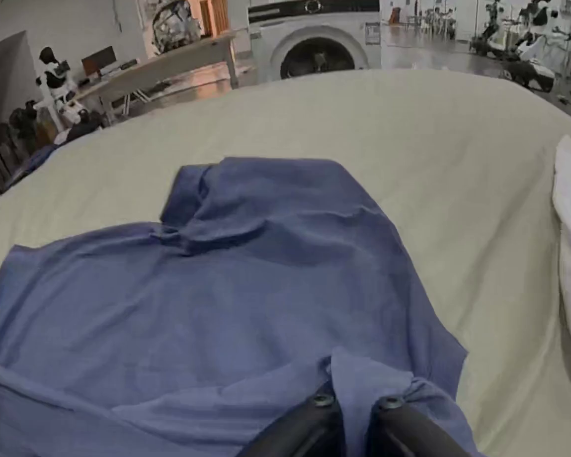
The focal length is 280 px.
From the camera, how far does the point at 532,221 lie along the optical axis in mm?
208

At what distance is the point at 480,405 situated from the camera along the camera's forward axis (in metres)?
0.119

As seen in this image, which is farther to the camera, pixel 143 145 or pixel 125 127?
pixel 125 127

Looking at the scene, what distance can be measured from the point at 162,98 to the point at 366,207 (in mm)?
4979

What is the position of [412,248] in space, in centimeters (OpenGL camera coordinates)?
(10.6, -1.6, -22.1)

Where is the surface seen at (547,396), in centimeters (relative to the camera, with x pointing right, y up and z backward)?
(16.2, -10.7, -10.2)

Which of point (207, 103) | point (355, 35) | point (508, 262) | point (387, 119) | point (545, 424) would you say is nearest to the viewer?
point (545, 424)

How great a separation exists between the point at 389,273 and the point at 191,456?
0.184 m

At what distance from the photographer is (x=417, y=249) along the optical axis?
0.220m

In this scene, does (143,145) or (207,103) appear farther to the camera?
(207,103)

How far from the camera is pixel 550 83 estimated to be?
7.447ft

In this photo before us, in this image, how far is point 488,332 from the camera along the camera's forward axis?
0.493ft

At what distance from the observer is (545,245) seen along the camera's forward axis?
183 mm

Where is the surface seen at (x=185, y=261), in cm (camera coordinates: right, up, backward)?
(-10.0, -3.0, -27.0)

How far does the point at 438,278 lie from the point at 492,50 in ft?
21.881

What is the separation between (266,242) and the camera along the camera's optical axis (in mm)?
253

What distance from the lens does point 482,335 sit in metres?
0.150

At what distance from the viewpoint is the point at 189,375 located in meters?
0.184

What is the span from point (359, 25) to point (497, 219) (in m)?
1.212

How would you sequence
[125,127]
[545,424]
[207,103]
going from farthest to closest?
[125,127] > [207,103] > [545,424]

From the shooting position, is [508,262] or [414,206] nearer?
[508,262]

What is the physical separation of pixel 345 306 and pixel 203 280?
0.426 ft

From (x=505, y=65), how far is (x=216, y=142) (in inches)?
170.19
